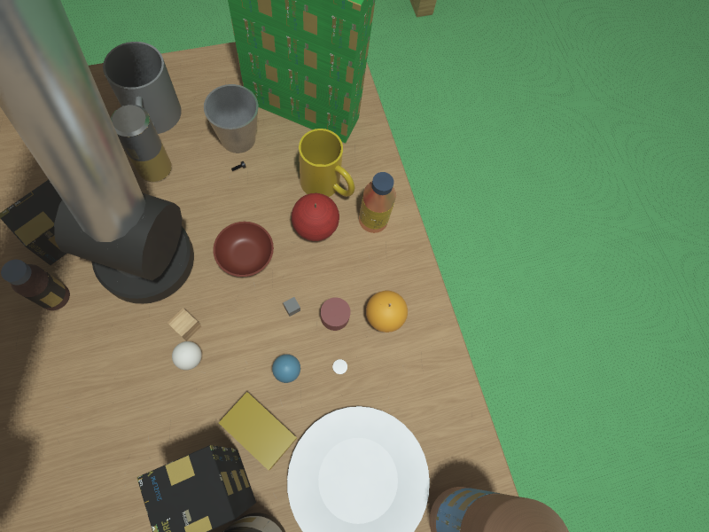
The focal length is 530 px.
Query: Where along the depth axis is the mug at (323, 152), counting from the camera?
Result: approximately 84.7 centimetres
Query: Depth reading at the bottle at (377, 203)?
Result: approximately 76.0 centimetres
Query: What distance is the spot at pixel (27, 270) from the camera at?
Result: approximately 67.3 centimetres
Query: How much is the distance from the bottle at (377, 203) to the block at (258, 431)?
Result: approximately 35.3 centimetres
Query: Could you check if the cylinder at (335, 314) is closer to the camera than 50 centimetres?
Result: no
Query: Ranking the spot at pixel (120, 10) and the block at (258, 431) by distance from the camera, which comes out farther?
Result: the spot at pixel (120, 10)
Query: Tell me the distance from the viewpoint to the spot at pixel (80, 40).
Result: approximately 187.1 centimetres
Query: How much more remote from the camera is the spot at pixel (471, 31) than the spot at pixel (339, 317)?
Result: approximately 125.3 centimetres
